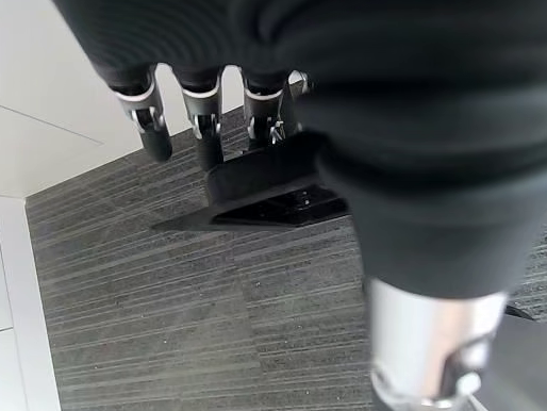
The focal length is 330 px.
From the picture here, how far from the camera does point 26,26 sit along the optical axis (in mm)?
419

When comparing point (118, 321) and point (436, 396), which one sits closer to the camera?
point (436, 396)

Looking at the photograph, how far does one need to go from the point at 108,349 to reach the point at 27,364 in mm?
236

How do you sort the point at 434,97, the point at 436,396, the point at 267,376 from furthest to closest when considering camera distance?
the point at 267,376
the point at 436,396
the point at 434,97

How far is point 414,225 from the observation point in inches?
2.61

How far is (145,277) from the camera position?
82.6cm

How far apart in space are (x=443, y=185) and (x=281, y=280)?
2.253 ft

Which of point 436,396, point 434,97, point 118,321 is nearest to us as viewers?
point 434,97

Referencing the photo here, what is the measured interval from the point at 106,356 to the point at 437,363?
3.234ft

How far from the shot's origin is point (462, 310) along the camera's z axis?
0.238 ft

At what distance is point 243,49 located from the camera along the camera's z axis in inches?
2.93

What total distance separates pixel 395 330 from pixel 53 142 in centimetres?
82.8

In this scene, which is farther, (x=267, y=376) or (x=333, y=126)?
(x=267, y=376)

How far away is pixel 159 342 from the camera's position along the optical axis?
2.635 ft

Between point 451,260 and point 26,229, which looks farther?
point 26,229

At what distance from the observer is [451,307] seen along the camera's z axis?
0.073 meters

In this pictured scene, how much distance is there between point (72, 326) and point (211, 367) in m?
0.443

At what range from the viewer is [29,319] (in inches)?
34.68

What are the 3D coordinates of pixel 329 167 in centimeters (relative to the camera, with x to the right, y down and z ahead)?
(1.3, -0.9, 7.7)

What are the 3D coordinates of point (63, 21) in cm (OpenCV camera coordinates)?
(-27.3, -23.7, 43.1)

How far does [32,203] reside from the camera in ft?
3.115

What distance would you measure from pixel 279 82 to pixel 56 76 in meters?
0.553

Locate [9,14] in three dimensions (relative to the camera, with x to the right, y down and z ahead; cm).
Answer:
(-32.0, -23.0, 39.7)
